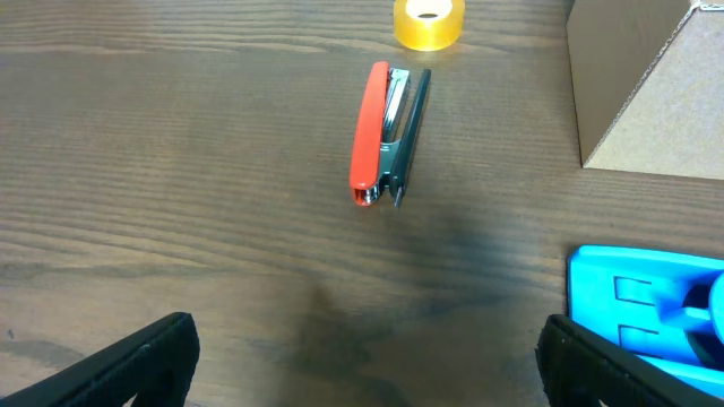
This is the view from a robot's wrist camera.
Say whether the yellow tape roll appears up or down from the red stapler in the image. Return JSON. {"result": "up"}
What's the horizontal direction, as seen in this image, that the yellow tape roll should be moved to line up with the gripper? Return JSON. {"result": "left"}
